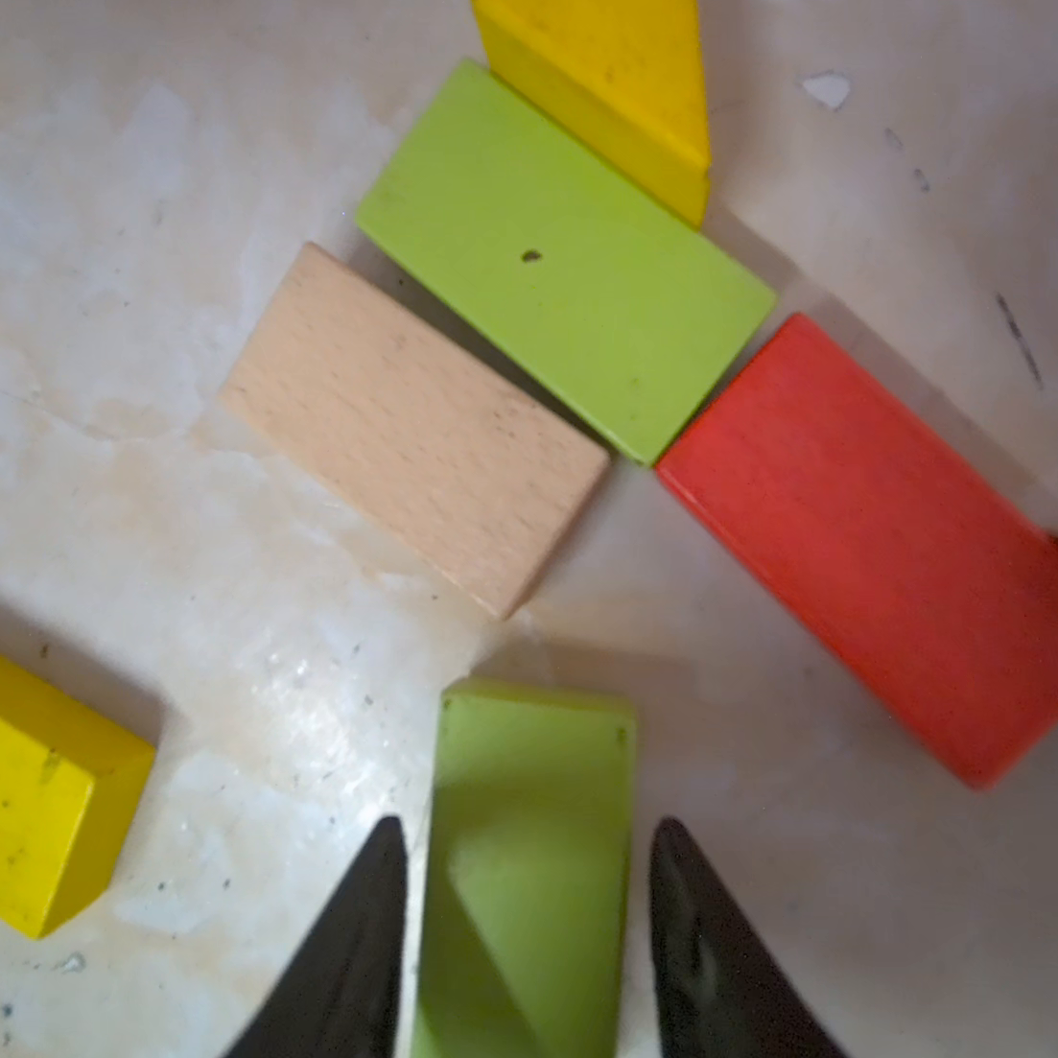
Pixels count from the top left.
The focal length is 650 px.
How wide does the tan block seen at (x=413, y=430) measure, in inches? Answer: ~1.1in
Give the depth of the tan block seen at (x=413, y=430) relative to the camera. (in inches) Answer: ~4.0in
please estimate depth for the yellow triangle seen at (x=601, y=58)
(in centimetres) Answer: ~8.3cm
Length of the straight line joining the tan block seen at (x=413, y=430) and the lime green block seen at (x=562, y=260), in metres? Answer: ~0.033m
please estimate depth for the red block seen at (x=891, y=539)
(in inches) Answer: ~3.5in
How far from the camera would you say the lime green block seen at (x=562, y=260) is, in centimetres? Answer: ~9.8cm
